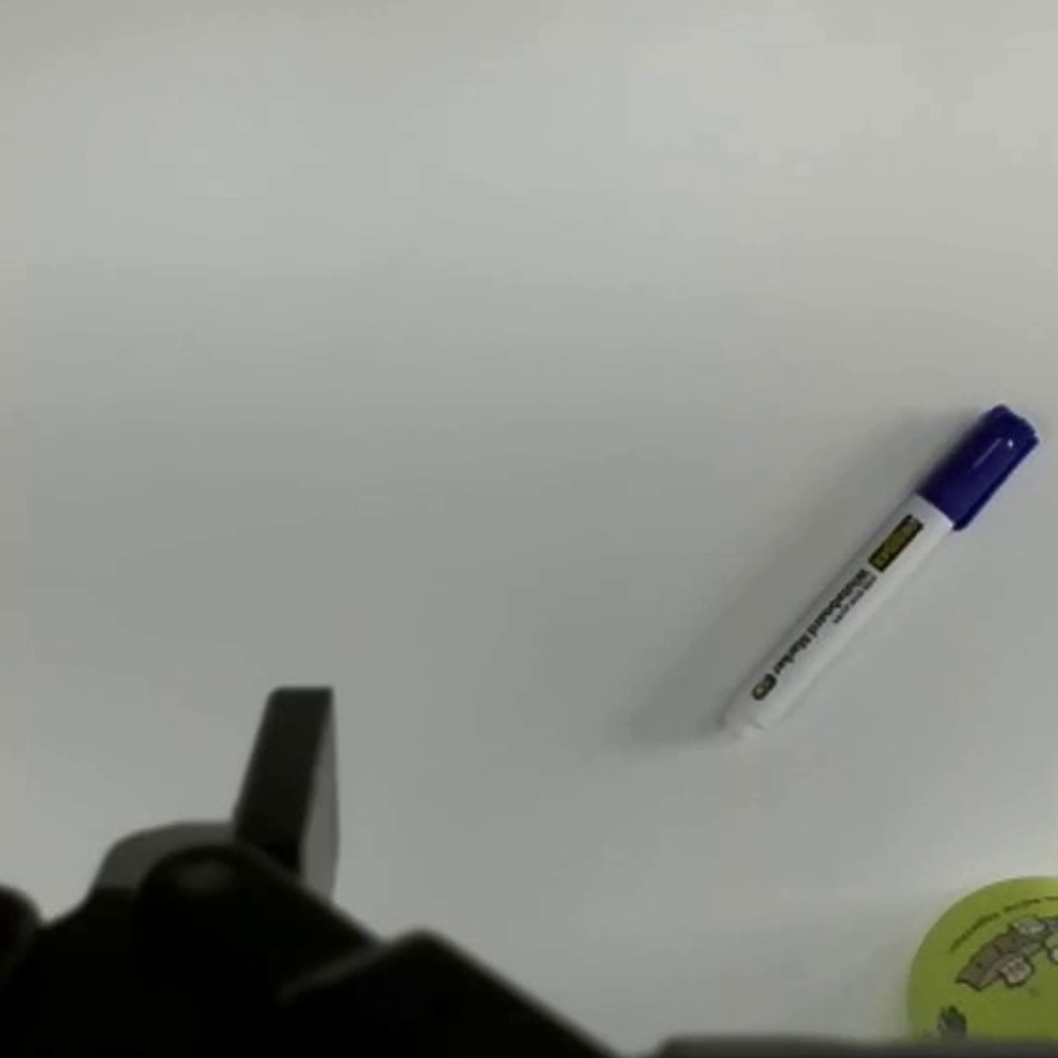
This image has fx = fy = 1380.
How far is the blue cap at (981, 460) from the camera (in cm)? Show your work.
Real span ≈ 3.7 cm
Edge pixels: (939, 510), (1019, 417)
Apparent span = sqrt((1019 - 939)^2 + (510 - 417)^2) = 123 px
Depth = focal length * real span / apparent span = 1380 * 3.7 / 123 = 41.5 cm
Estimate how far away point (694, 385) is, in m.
0.437
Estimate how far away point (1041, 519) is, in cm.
44.4
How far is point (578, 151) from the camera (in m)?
0.423
